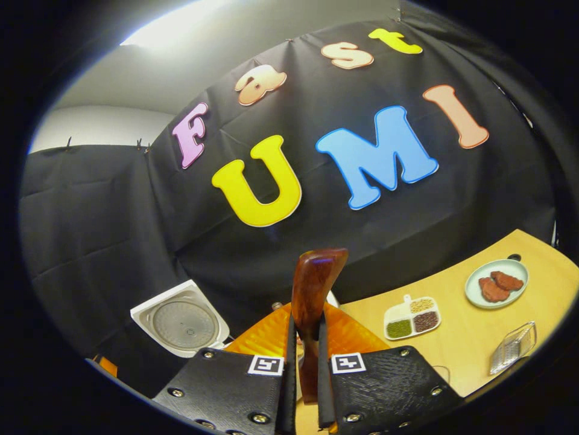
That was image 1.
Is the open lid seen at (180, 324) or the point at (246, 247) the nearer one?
the open lid seen at (180, 324)
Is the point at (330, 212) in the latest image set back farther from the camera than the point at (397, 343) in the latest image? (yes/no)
yes
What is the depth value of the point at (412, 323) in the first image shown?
roughly 36.8 centimeters
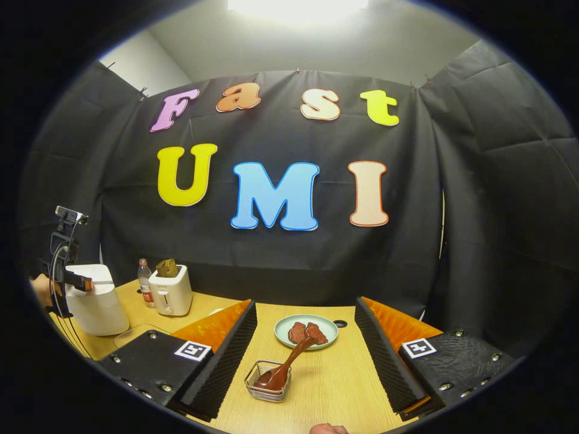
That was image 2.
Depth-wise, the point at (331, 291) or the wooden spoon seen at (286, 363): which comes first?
the wooden spoon seen at (286, 363)
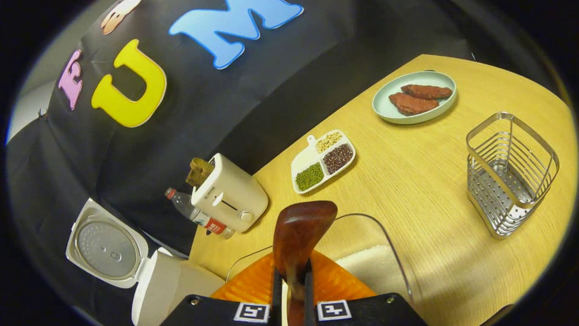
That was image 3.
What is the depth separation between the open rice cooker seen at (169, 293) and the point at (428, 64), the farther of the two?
roughly 23.0 centimeters
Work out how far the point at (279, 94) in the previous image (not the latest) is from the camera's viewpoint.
roughly 76.8 centimeters
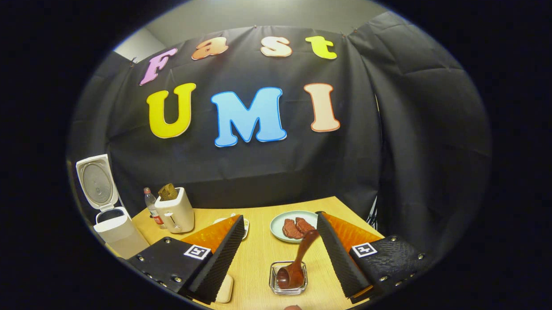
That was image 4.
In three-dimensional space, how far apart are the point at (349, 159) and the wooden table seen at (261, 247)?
roughly 64.6 centimeters
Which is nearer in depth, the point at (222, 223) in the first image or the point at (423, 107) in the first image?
the point at (423, 107) in the first image
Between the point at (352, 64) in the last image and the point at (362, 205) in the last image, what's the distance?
roughly 102.3 centimeters
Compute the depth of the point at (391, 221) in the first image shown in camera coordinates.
roughly 56.9 centimeters
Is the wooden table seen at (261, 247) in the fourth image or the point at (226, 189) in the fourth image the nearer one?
the wooden table seen at (261, 247) in the fourth image
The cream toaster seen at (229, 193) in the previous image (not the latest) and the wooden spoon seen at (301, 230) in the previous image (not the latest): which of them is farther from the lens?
the cream toaster
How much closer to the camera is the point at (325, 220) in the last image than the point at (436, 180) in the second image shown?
55.2 centimeters
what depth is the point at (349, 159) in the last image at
roughly 70.7 centimeters
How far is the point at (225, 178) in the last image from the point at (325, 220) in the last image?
roughly 61.9 centimeters
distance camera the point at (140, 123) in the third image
roughly 52.2 centimeters
